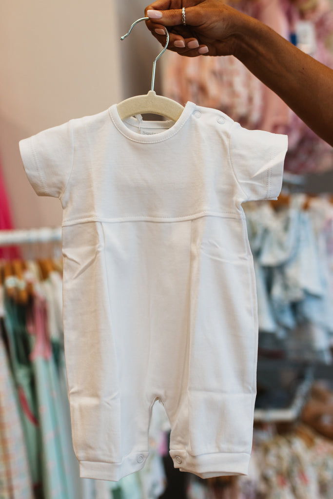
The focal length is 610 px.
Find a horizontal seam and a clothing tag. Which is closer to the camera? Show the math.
Horizontal seam: at (157, 219), depth ≈ 78.9 cm
Clothing tag: at (306, 36), depth ≈ 149.6 cm
Depths: 78.9 < 149.6
Answer: horizontal seam
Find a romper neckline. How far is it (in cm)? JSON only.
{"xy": [151, 138], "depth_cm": 77.2}
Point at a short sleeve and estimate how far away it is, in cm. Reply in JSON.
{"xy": [257, 162], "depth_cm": 75.7}
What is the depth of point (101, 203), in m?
0.78
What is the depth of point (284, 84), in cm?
79.4
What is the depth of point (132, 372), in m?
0.80
